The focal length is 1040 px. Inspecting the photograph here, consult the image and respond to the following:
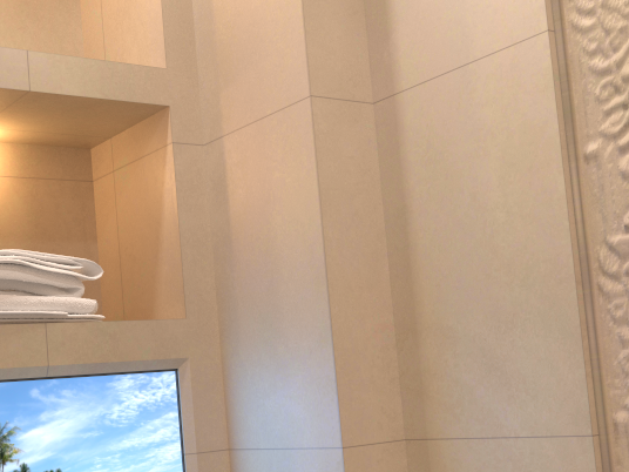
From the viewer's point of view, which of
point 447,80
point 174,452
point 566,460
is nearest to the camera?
point 566,460

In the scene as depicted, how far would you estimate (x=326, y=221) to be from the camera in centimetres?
189

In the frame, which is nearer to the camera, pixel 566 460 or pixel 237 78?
pixel 566 460

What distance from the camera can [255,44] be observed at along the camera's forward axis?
207 cm

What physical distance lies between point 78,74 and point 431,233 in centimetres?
76

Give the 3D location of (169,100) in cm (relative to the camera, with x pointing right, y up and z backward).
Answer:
(-30, 28, -218)

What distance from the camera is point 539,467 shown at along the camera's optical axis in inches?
65.7

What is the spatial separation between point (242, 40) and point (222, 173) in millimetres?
268

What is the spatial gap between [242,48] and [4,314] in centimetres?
70

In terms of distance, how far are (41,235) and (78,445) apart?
60 centimetres

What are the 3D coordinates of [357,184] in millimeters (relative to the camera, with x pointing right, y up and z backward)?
(79, 94, -1953)

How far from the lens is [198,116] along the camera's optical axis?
7.27 ft

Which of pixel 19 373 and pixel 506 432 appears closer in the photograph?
pixel 506 432

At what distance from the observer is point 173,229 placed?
7.07ft

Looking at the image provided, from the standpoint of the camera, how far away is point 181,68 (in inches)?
87.0

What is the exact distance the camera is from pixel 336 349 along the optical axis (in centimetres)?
186

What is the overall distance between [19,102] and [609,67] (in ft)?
3.66

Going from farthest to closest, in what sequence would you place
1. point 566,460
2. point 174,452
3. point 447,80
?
point 174,452 → point 447,80 → point 566,460

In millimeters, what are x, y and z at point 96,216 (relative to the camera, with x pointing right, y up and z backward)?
(-511, 45, -2437)

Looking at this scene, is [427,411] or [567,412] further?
[427,411]

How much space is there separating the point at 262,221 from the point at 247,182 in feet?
0.31

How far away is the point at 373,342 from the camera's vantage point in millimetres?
1913

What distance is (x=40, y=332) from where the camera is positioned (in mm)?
1913
